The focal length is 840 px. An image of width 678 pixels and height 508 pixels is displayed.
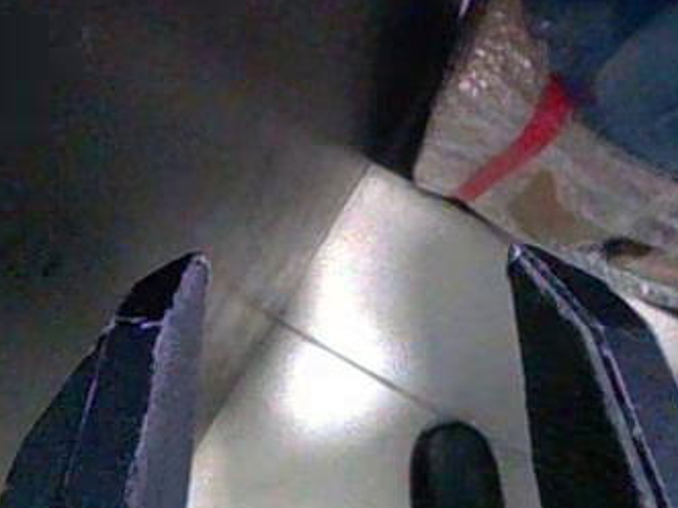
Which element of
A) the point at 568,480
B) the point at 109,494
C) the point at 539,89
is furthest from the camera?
the point at 539,89

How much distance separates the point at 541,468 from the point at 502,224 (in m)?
0.575

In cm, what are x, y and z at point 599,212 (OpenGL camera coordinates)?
(15.8, 2.7, -53.1)

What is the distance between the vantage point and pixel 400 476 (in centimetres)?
66.1

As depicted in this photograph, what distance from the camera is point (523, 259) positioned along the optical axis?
0.111m

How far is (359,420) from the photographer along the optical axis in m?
0.667

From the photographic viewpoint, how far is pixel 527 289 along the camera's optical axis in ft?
0.357

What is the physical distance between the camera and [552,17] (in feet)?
1.406

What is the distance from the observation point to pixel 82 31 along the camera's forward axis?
12.9 centimetres

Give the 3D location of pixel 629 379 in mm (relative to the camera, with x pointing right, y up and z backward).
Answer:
(28, -12, -85)

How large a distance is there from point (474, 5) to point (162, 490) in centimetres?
44.2

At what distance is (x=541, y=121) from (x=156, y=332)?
41.4 centimetres

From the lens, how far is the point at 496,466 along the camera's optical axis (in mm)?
670

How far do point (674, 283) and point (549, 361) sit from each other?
0.545 metres

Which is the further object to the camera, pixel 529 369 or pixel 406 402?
pixel 406 402

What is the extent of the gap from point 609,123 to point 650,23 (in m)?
0.085

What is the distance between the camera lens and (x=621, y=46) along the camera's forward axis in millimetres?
392

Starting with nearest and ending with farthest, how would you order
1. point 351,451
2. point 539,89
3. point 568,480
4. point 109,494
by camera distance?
1. point 109,494
2. point 568,480
3. point 539,89
4. point 351,451

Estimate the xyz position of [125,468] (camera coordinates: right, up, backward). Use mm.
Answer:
(-19, -19, -74)

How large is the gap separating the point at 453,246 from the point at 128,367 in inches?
24.15

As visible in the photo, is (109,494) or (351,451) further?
(351,451)

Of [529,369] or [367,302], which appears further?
[367,302]

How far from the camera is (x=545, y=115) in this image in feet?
1.538
